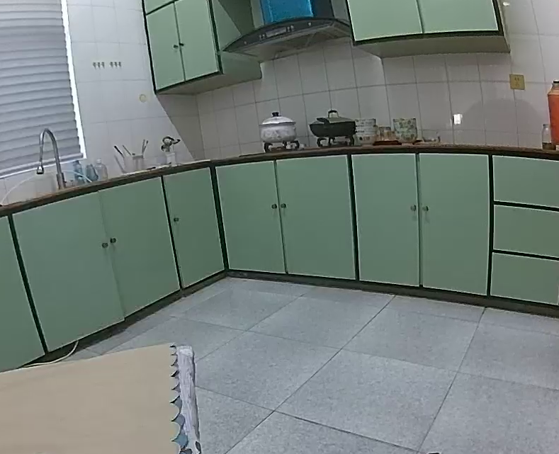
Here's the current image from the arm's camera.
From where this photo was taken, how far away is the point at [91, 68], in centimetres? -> Around 262.3 centimetres.
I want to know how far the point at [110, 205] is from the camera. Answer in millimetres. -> Around 2121 millimetres.
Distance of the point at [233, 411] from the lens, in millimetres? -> Around 1320 millimetres.
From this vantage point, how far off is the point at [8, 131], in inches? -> Around 84.7 inches.
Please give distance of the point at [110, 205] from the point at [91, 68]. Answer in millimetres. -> Around 1174 millimetres.
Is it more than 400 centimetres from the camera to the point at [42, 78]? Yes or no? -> No.
